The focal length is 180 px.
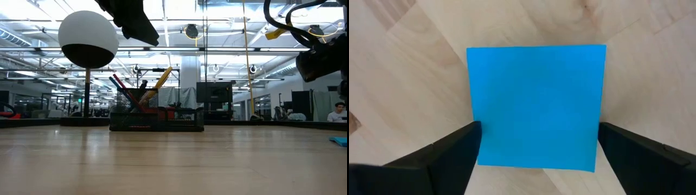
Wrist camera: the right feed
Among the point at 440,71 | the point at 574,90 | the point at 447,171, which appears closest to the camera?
the point at 447,171

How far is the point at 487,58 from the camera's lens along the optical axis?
0.093 meters

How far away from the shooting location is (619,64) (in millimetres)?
92

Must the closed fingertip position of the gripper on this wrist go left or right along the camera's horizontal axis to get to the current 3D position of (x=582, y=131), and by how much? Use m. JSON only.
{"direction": "right", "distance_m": 0.021}

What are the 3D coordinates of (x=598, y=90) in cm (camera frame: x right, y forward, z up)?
(3.7, 8.5, 0.4)

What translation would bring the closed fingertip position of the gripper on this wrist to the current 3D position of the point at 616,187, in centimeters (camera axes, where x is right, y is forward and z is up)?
(5.2, 0.6, -4.1)

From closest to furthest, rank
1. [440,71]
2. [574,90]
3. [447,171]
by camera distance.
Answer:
1. [447,171]
2. [574,90]
3. [440,71]

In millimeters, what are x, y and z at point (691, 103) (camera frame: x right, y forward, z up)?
(90, 92, -3)

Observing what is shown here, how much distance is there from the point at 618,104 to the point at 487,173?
0.096 metres

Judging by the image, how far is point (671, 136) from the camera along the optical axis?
0.325ft

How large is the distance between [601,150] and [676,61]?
0.203ft

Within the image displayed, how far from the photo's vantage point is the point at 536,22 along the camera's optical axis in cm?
9.5

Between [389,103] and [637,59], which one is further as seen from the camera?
[389,103]

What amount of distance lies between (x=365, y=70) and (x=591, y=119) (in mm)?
144

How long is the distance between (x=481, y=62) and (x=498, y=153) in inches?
2.10

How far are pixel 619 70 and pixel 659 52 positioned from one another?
2.0 centimetres

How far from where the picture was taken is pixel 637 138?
0.078 metres

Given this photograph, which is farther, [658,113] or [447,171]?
[658,113]

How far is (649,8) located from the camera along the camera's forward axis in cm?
8.2

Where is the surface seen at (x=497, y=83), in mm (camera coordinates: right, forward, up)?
(-14, 97, 8)

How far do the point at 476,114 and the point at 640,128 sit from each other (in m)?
0.096

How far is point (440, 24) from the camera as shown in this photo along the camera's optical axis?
0.332 ft

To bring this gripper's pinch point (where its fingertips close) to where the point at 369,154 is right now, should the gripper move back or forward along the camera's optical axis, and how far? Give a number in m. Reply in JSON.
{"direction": "forward", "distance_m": 0.026}

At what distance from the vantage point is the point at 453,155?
0.072 m

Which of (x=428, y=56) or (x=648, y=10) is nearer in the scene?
(x=648, y=10)

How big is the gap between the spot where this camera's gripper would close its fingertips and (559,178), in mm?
40

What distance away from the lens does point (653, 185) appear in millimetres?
67
